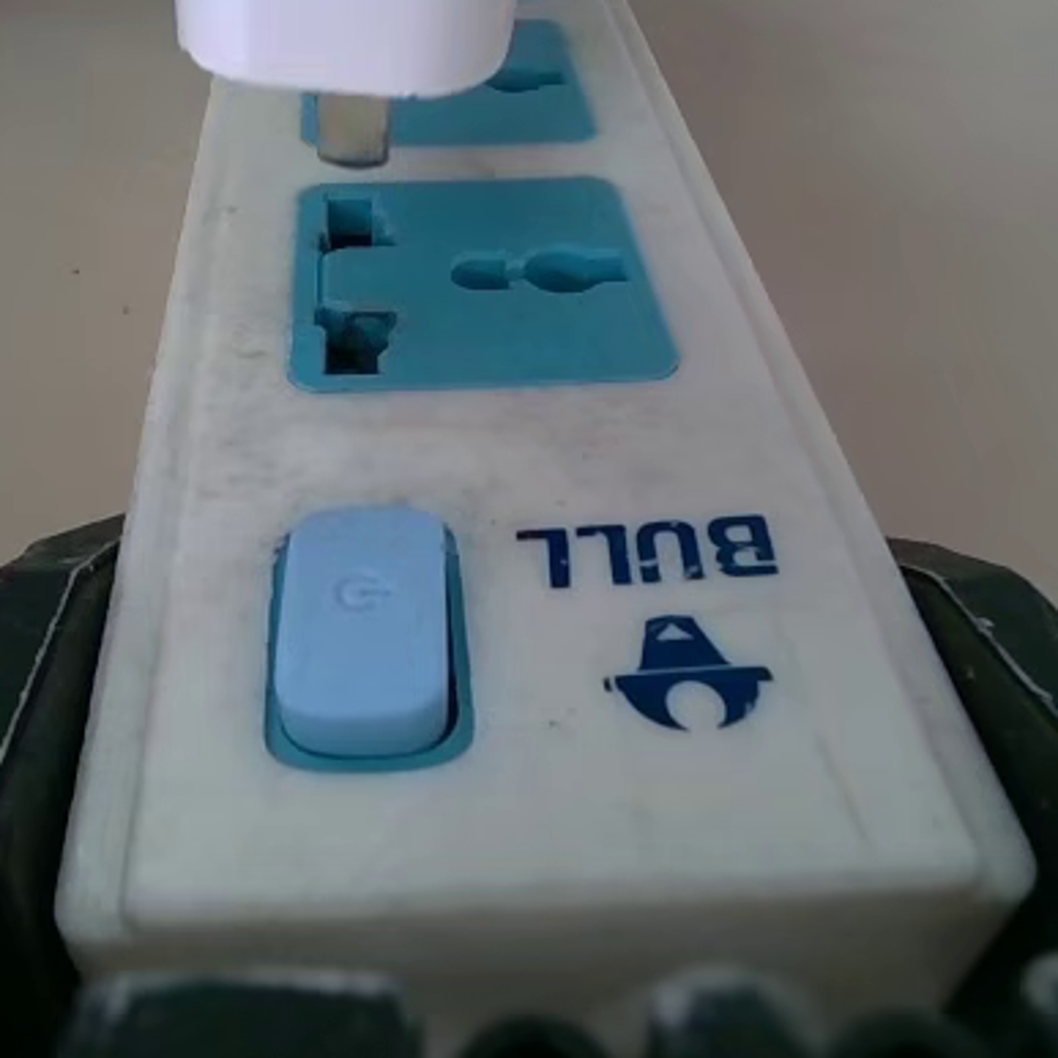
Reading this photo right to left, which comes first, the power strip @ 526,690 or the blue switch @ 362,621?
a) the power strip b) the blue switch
a
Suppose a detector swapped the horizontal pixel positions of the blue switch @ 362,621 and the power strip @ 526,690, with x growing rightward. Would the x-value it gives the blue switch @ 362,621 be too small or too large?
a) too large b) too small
a
